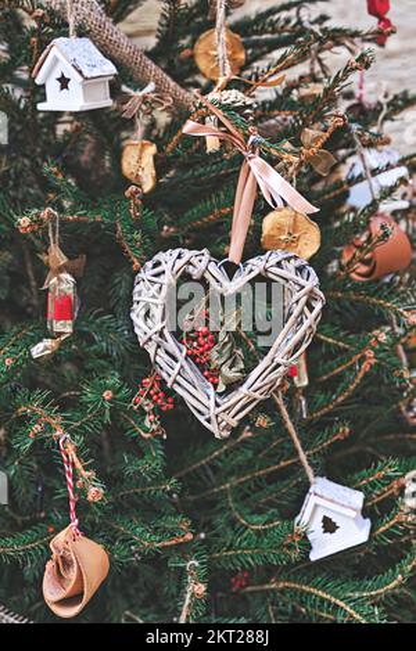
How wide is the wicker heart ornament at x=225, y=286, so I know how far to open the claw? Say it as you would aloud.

eighteen centimetres

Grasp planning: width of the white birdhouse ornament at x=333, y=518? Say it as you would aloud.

seven centimetres

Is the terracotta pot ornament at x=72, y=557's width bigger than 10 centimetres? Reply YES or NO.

NO

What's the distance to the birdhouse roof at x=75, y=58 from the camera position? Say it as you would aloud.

one hundred twenty-two centimetres

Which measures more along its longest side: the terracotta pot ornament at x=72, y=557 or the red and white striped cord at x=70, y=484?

the terracotta pot ornament

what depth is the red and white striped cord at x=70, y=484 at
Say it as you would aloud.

one hundred twenty-two centimetres

